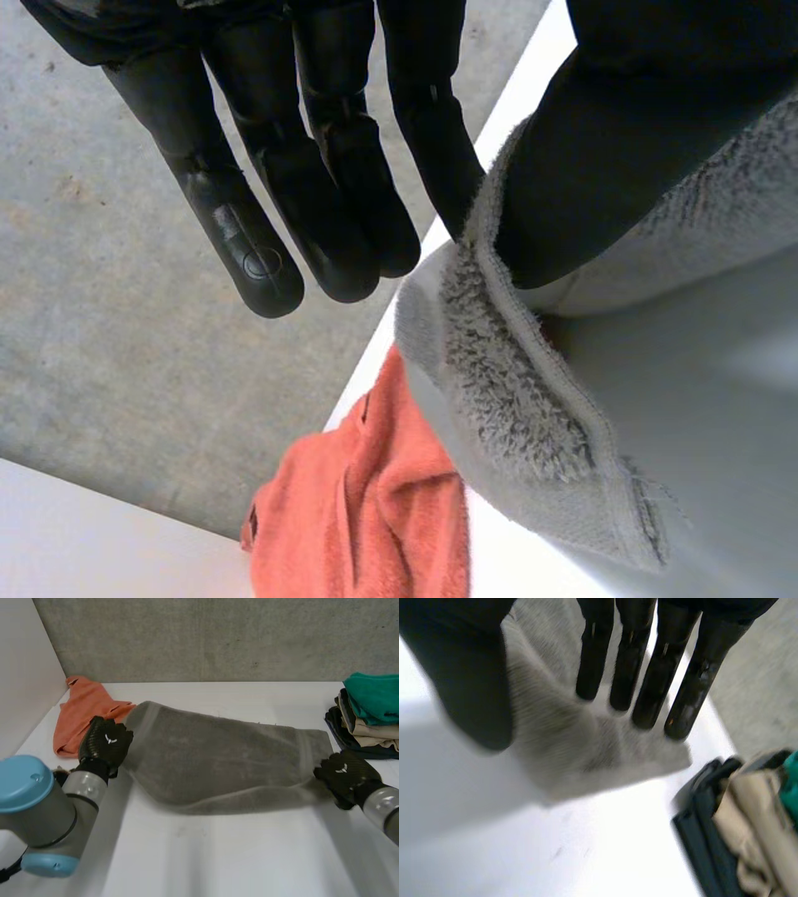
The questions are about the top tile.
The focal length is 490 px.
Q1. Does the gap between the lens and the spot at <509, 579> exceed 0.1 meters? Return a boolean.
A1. true

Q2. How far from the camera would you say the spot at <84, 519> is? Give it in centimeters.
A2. About 55.3 centimeters from the camera.

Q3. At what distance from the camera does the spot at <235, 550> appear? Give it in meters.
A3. The spot at <235, 550> sits about 0.633 meters away.

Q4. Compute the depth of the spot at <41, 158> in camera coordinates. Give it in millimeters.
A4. Somewhere near 566 millimeters.

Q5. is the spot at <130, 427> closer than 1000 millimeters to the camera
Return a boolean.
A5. true

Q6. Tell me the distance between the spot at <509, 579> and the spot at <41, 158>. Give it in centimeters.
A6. About 65.0 centimeters, straight-line.

